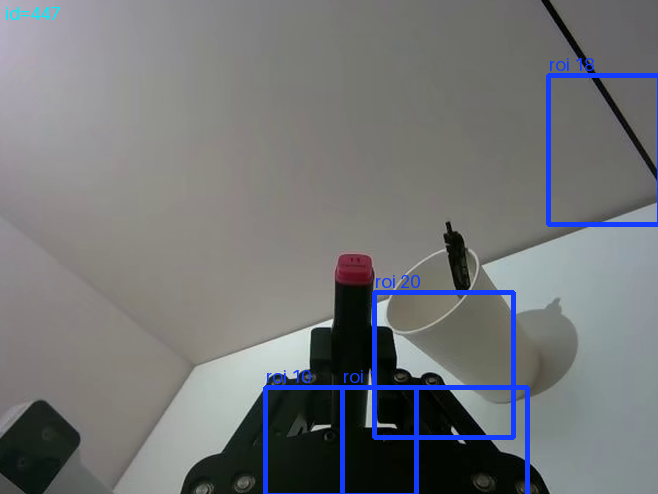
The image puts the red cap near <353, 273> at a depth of 14.9 cm.
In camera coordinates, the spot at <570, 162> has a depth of 39.9 cm.
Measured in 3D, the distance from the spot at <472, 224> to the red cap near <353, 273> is 36.9 cm.
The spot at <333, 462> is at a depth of 11.1 cm.
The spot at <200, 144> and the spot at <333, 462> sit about 49.8 cm from each other.
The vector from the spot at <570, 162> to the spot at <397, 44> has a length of 19.3 cm.
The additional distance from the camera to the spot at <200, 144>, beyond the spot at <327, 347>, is 38.7 cm.
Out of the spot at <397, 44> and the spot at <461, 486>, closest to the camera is the spot at <461, 486>.
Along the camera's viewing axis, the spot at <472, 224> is 48.4 cm out.
